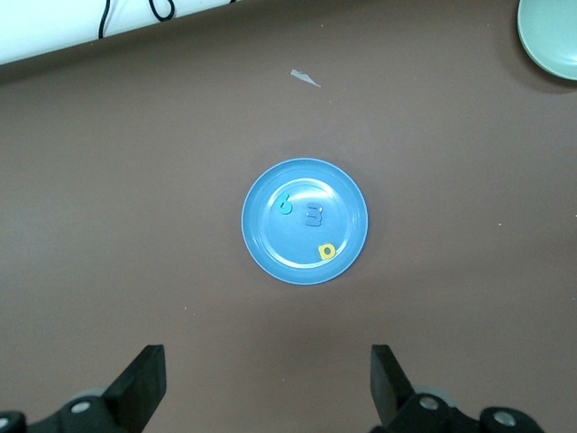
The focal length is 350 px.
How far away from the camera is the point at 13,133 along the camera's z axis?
609 mm

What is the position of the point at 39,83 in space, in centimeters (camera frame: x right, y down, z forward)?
(-44.0, -23.9, 60.4)

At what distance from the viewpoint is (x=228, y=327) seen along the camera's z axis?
581mm

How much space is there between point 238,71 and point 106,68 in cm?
23.0

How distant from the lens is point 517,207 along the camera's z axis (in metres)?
0.54

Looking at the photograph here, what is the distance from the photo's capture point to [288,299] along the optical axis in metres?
0.57

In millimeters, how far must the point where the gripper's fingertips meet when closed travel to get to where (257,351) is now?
443

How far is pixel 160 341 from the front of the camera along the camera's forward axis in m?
0.59

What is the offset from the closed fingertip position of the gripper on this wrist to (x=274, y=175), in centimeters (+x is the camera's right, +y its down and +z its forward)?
(-1.6, -13.3, 39.1)

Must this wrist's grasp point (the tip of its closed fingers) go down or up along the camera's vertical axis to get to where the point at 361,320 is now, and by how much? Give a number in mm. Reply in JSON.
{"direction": "down", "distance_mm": 99}

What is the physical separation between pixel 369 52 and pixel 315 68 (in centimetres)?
8.9

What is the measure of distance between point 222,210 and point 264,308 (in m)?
0.17

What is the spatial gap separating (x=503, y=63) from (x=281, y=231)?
434 millimetres

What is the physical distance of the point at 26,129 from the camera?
0.61 meters

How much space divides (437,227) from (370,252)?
0.11 meters

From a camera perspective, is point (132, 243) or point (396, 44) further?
point (132, 243)

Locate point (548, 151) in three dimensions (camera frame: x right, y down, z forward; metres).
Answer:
(0.398, -0.107, 0.536)

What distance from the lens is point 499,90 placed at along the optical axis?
1.771 ft

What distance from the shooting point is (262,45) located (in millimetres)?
571

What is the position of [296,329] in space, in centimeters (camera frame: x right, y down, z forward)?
(0.8, 17.9, 57.1)

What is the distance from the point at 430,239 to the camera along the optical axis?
55.2 cm

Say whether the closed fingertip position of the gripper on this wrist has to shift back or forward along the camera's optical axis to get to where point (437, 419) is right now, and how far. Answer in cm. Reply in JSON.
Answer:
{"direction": "back", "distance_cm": 6.7}

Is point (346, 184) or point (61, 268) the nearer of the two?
point (346, 184)

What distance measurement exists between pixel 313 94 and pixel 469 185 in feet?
0.94
